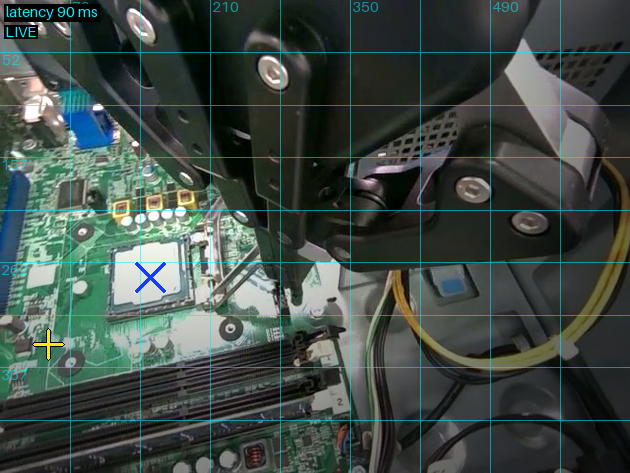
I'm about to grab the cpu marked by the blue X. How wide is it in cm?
Approx. 3.9 cm
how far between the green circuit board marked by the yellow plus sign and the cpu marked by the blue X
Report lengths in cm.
Approx. 5.6 cm
